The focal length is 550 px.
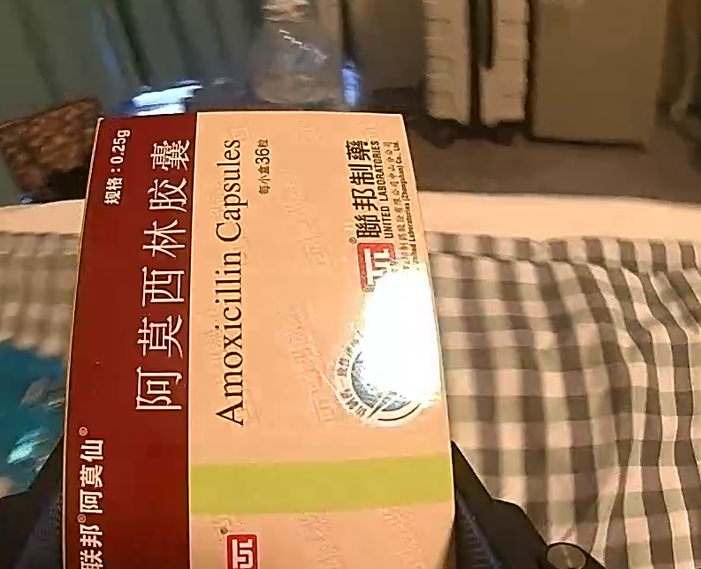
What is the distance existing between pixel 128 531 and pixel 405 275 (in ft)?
0.240

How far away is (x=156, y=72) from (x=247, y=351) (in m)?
2.096

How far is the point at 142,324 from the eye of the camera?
99mm

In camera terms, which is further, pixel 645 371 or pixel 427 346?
pixel 645 371

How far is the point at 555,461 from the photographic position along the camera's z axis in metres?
0.187

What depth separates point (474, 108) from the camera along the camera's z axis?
146.1 cm

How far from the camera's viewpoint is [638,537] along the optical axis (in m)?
0.168

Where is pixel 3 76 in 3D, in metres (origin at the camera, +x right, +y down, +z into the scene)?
(-1.003, -0.639, 1.292)

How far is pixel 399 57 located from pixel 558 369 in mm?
1724

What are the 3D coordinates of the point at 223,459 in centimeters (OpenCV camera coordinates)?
(-2.2, 3.1, 9.2)

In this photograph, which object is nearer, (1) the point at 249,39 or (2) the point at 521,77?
(2) the point at 521,77

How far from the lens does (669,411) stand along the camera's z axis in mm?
191

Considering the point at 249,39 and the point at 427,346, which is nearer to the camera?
the point at 427,346

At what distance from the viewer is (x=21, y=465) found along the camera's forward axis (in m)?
0.208

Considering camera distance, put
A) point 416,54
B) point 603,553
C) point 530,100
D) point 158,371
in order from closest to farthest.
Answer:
1. point 158,371
2. point 603,553
3. point 530,100
4. point 416,54

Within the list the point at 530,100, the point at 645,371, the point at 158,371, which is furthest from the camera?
the point at 530,100

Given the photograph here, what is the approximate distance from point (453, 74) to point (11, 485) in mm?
1411

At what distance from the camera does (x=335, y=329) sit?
10.4 cm

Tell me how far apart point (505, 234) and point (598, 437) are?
0.114m

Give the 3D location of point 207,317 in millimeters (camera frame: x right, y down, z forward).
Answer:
(-27, 6, 101)

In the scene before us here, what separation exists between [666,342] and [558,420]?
0.213 ft

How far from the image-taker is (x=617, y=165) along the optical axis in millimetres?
1416

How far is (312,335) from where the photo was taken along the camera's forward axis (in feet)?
0.336
